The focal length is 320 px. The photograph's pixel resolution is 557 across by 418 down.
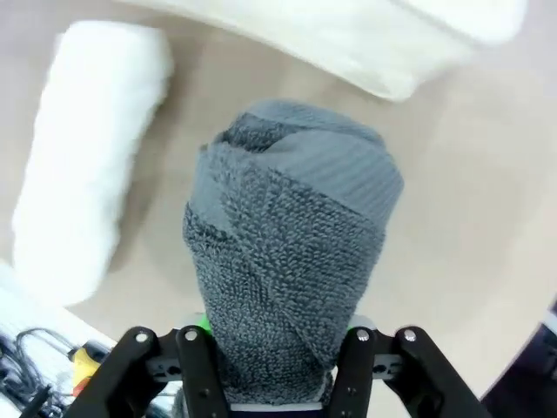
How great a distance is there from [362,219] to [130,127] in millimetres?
162

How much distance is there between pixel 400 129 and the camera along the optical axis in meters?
0.23

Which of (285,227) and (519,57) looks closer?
(285,227)

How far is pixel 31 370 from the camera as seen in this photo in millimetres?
471

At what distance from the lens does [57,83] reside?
14.9 cm

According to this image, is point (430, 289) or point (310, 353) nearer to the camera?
point (310, 353)

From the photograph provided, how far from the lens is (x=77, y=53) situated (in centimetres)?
14.2

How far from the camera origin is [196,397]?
7.4 cm

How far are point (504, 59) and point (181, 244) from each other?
1.092 ft

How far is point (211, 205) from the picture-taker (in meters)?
0.09

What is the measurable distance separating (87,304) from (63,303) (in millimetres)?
79

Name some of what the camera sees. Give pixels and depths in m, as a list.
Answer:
- roll (291, 252): 0.085 m

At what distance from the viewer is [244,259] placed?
89 millimetres

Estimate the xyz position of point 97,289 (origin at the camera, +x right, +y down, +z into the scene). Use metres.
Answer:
(-0.177, 0.072, 0.267)

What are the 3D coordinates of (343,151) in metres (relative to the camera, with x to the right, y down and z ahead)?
(0.018, -0.018, 0.089)

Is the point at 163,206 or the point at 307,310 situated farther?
the point at 163,206

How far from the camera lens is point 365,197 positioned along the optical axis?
88 millimetres

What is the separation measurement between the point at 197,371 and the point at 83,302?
262mm
